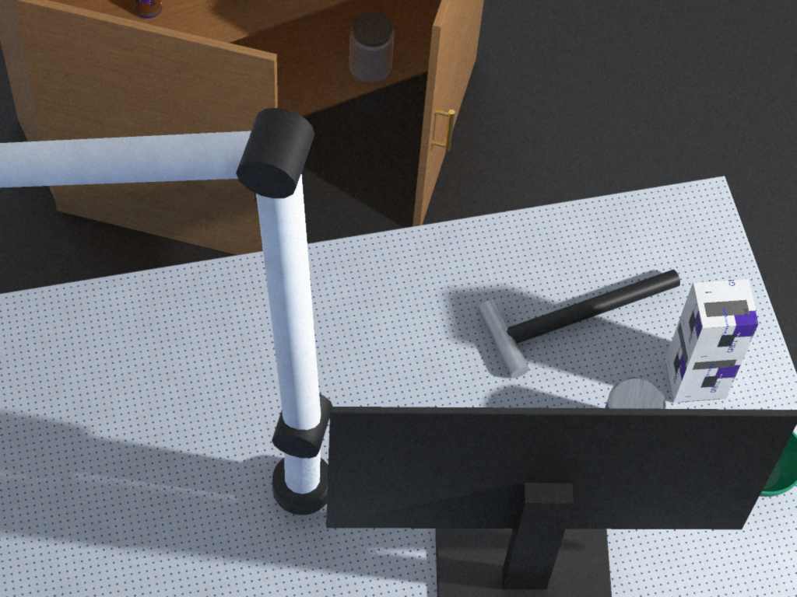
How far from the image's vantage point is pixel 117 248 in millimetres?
3586

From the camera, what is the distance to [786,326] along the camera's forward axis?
3.568 meters

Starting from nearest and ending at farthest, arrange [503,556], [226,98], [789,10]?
1. [503,556]
2. [226,98]
3. [789,10]

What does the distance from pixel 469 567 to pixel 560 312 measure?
38.7 centimetres

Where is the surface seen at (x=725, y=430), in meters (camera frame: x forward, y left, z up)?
(2.032, -0.353, -0.143)

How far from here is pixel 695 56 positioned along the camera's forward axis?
388.0 cm

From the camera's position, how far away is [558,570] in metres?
2.377

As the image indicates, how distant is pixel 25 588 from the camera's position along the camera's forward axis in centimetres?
234.4

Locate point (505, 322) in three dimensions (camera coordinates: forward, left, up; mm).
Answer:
(2543, -145, -32)

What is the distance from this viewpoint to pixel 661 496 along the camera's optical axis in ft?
7.161

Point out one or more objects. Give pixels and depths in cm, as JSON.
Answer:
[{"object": "hammer", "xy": [564, 317], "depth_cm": 254.6}]

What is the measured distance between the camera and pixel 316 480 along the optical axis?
237.2 cm

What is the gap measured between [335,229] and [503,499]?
1.512m

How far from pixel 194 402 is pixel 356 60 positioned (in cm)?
141.7

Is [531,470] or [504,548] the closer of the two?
[531,470]

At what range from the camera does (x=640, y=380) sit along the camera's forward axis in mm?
2405

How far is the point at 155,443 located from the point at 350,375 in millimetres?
274

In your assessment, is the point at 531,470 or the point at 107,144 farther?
the point at 531,470
